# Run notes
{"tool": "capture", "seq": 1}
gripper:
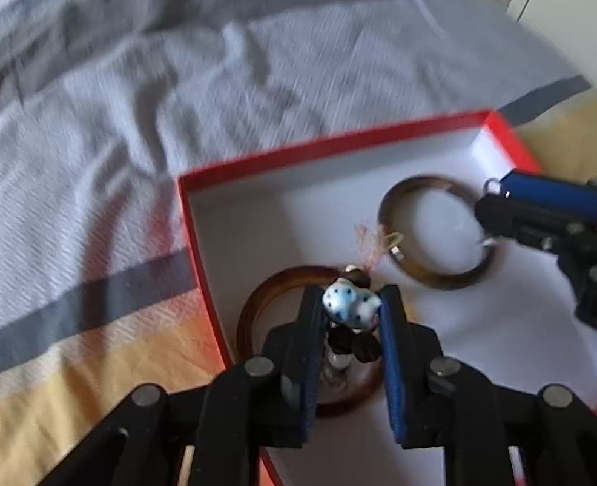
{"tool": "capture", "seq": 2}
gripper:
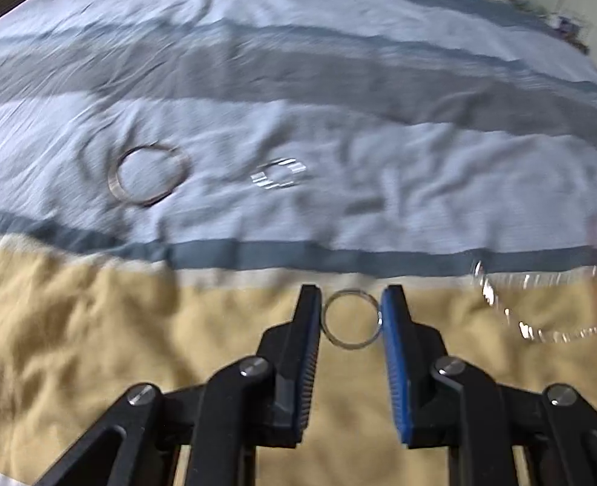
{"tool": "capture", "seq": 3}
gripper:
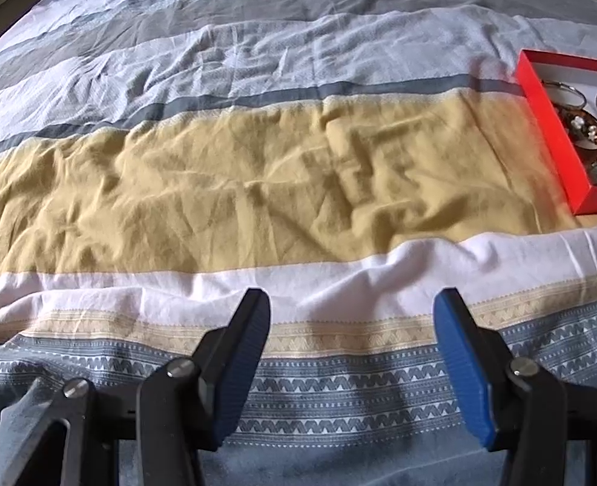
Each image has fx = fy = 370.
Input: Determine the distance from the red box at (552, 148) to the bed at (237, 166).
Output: 10.9 inches.
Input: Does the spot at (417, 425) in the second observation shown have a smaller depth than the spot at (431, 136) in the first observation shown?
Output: Yes.
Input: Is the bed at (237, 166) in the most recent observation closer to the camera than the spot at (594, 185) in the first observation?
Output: No.
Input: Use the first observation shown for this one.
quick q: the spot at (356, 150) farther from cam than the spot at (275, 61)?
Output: No.
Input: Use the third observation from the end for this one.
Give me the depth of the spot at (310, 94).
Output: 9.7 inches.
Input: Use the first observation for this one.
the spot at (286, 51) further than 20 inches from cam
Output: No.
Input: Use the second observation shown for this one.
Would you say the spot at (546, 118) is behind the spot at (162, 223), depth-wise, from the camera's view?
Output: Yes.
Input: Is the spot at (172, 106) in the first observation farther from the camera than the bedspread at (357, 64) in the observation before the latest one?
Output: No.
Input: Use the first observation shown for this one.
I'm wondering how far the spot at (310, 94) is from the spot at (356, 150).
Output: 2.8 inches.
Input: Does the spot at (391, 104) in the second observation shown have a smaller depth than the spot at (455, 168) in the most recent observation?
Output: No.
